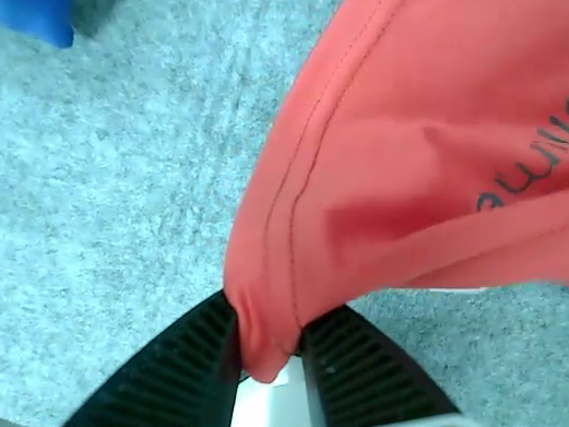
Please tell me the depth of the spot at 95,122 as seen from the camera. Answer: It's roughly 18.0 cm from the lens.
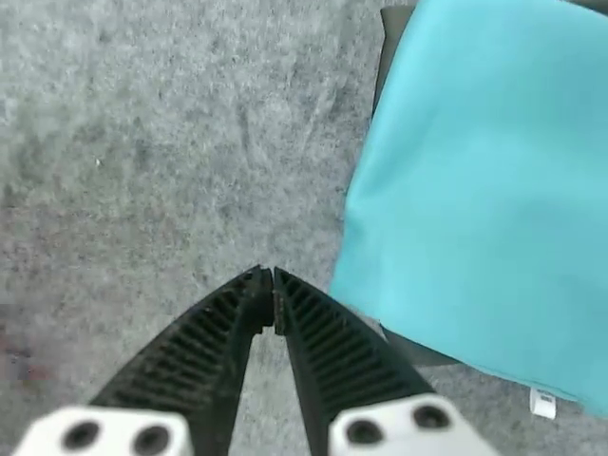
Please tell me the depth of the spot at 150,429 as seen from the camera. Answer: It's roughly 7.3 cm from the lens.
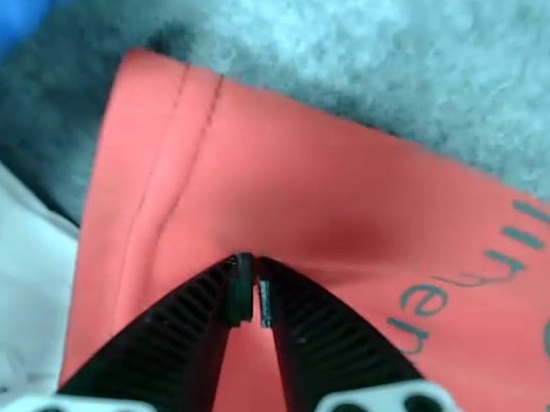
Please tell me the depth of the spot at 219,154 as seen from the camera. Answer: It's roughly 11.9 cm from the lens.
